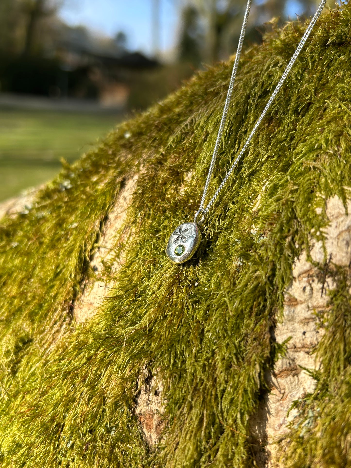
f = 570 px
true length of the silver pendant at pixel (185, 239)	0.6 in.
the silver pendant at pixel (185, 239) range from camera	5.2 in.
